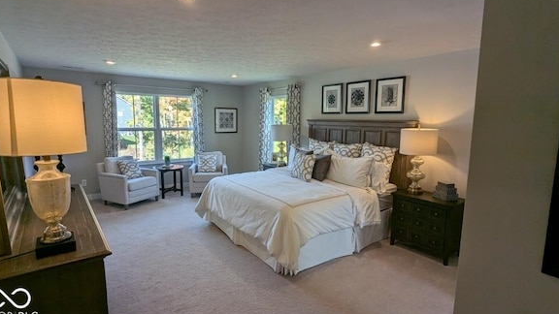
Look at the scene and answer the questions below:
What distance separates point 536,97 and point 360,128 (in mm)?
3417

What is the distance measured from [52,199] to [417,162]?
12.0 ft

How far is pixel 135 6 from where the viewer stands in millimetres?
2098

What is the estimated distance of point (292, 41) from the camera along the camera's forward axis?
9.95 ft

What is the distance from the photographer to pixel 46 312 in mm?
1349

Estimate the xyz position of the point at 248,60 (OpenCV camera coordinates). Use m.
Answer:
(-0.43, -1.34, 4.03)

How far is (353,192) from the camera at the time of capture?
3495 millimetres

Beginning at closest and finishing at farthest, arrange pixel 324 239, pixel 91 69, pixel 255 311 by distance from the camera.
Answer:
pixel 255 311
pixel 324 239
pixel 91 69

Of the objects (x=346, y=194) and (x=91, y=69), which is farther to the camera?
(x=91, y=69)

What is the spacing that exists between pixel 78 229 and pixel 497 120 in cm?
231

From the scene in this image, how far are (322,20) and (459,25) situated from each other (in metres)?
1.18

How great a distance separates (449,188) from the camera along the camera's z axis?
3.29m

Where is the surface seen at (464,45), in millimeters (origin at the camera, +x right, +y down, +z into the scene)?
(1975, -1198, 3155)

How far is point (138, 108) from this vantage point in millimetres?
5957

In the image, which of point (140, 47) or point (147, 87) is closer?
point (140, 47)

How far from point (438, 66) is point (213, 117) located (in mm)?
4799

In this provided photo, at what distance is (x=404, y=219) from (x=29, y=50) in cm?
508

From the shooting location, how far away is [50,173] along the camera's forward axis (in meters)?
1.48

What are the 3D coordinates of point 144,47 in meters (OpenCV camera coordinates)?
(-1.55, -1.26, 3.28)

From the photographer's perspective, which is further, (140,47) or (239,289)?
(140,47)

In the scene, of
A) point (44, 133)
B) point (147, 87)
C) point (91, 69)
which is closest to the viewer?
point (44, 133)

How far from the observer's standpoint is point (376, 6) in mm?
2093

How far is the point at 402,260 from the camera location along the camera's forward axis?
3312mm
